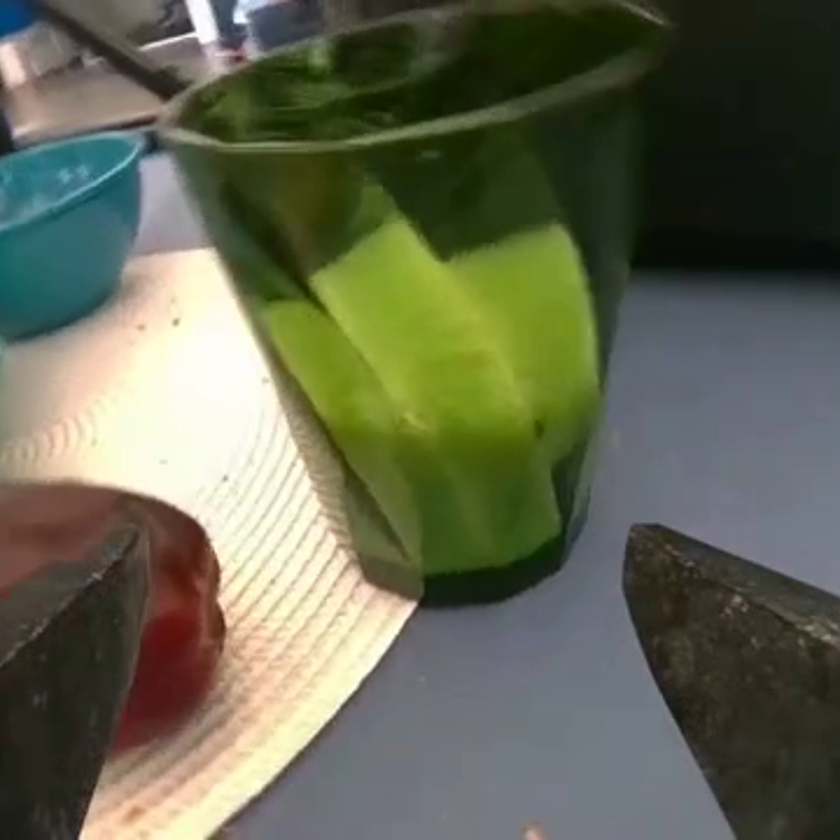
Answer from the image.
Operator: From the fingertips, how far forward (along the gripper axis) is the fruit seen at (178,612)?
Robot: 3.3 cm more.
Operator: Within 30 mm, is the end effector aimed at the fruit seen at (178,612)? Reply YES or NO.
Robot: NO
